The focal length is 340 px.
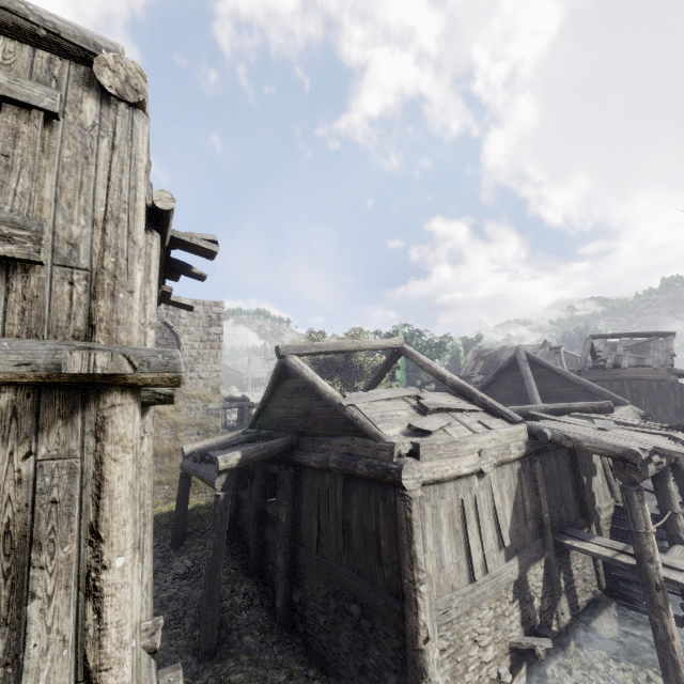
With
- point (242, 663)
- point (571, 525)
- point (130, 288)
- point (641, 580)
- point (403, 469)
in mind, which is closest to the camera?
point (130, 288)

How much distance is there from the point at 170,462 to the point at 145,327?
15186 mm

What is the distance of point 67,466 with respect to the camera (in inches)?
88.7

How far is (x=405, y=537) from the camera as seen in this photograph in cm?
636

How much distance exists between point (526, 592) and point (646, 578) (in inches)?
97.1

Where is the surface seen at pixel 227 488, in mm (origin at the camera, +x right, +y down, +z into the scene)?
(-3128, 4001, 9312)

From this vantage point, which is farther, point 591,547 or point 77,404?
point 591,547

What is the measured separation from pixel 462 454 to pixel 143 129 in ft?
26.2

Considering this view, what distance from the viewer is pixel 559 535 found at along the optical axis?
923 centimetres

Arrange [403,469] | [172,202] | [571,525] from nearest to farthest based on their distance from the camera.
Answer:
1. [172,202]
2. [403,469]
3. [571,525]

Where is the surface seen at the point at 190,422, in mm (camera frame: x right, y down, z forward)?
(-7904, 4217, 17875)

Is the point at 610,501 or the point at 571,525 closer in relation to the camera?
the point at 571,525

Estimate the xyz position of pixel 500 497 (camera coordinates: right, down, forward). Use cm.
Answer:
(389, 381, 838)

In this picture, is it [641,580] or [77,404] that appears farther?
[641,580]

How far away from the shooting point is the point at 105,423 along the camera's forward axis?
243cm

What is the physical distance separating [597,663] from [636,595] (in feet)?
8.69

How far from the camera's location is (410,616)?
6020 mm

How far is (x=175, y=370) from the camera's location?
2.63 meters

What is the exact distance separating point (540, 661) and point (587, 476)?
5597 millimetres

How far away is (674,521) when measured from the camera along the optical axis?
8.76m

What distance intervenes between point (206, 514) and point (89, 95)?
16222mm

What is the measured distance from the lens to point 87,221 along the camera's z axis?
2.66m

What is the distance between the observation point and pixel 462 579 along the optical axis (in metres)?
7.04
